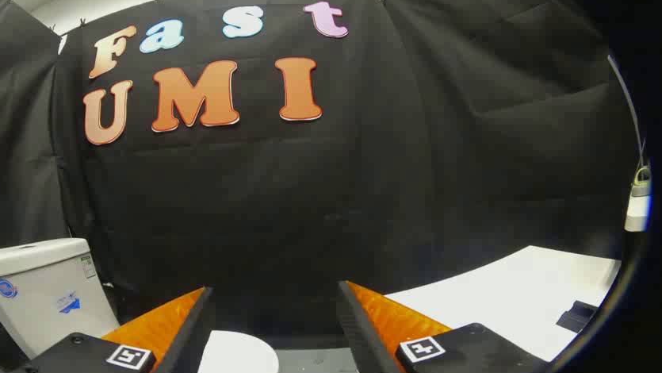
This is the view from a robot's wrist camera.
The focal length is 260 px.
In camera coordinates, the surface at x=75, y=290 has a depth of 335 mm.
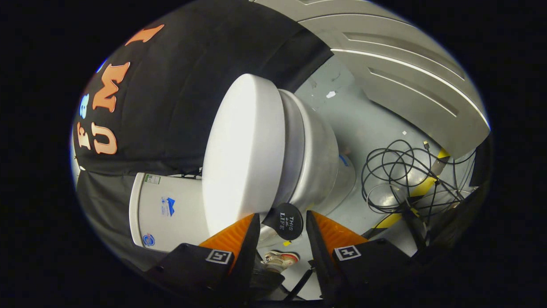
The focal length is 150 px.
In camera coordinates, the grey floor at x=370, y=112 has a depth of 396 mm.
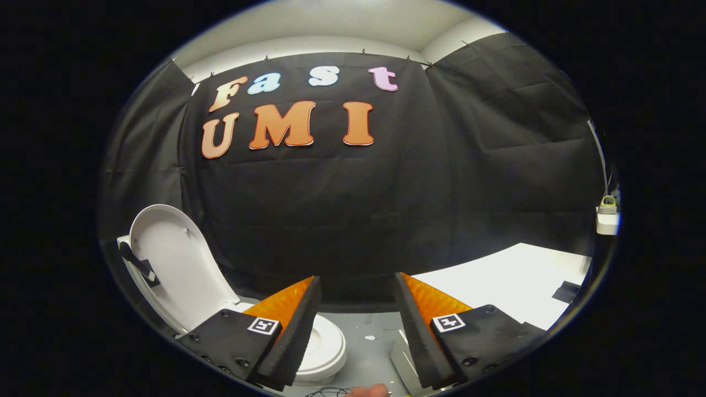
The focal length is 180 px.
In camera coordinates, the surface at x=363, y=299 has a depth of 1003 mm.
